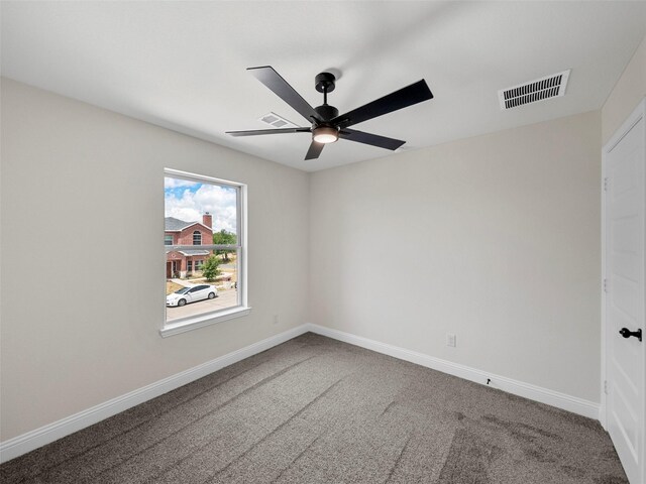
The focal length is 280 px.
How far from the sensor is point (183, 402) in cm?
260

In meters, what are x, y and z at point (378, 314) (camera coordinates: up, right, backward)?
(-0.96, 0.73, -3.75)

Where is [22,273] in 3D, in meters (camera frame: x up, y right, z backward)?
(-0.22, -2.11, -1.99)

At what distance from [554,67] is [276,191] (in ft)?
10.0

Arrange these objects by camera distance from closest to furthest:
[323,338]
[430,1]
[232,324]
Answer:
[430,1], [232,324], [323,338]

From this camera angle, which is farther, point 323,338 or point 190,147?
point 323,338

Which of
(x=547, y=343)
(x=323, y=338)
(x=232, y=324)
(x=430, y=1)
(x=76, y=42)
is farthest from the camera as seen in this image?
(x=323, y=338)

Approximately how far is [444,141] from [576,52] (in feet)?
4.83

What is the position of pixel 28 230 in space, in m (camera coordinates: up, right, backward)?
(0.08, -2.09, -2.01)

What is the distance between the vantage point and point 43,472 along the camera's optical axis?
6.00ft

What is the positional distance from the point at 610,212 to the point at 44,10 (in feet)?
12.1

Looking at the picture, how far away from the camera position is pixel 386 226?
3645 mm

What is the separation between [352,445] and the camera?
6.77 ft

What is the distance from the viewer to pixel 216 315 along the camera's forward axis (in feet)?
10.7

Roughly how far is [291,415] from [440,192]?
2.71 metres

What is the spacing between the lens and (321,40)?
5.08 ft

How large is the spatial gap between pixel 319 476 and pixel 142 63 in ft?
9.23

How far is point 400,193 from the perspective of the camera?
351cm

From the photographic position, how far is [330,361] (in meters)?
3.43

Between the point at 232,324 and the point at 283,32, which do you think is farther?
the point at 232,324

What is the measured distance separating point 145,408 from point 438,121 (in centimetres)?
367

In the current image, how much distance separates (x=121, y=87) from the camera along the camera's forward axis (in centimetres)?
203

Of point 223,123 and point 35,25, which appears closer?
point 35,25
